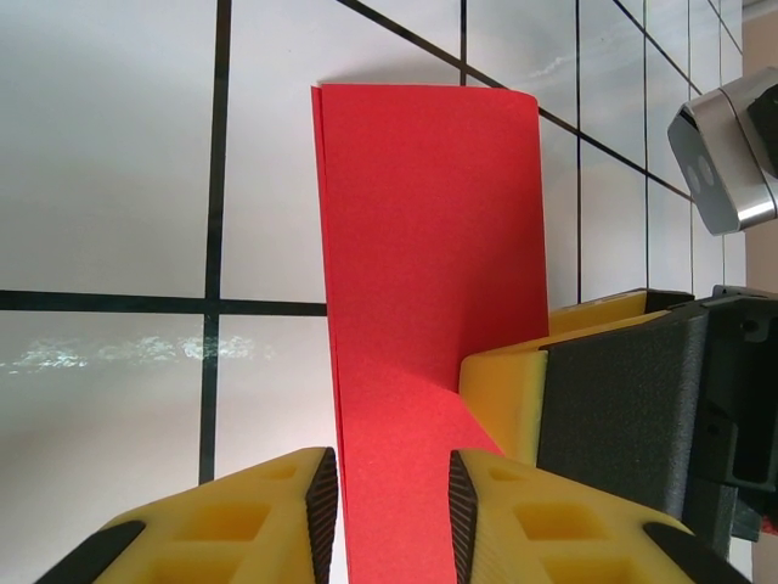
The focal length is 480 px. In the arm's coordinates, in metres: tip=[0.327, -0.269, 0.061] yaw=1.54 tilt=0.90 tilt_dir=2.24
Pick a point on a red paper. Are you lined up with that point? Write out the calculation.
Red paper: pixel (430, 169)
Spot straight below the gripper: (261, 429)
Offset right in the picture ≈ 0.047 m
Offset up in the picture ≈ 0.077 m
Picture right, in the arm's axes = (cos(yaw), sin(yaw)) = (cos(1.54), sin(1.54)) = (0.031, 1.000)
Picture up, in the arm's axes = (-sin(yaw), cos(yaw)) = (-1.000, 0.031)
Move = offset right · picture right + offset up · picture up = 0.047 · (0.031, 1.000) + 0.077 · (-1.000, 0.031) = (-0.076, 0.049) m
New position = tip + move = (0.327, -0.269) + (-0.076, 0.049) = (0.251, -0.220) m
Length of the move = √((-0.076)² + 0.049²) = 0.090 m
Lined up (within 0.02 m)? 0.090 ≥ 0.02, so no
